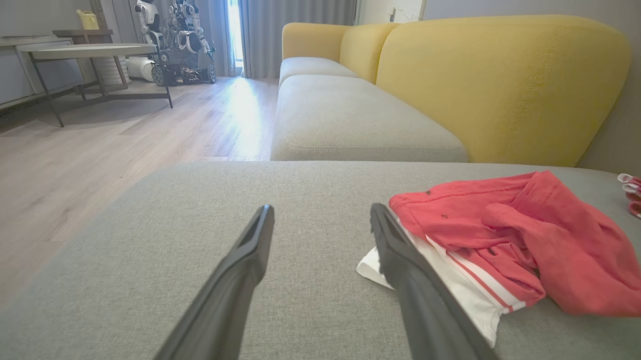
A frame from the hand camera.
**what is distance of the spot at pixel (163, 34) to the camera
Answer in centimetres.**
282cm.

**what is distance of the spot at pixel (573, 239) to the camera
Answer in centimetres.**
23cm.

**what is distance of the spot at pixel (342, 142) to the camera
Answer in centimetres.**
65cm.

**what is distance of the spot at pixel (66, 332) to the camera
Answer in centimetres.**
19cm.

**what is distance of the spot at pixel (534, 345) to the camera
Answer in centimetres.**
19cm.

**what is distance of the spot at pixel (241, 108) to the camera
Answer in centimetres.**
210cm.

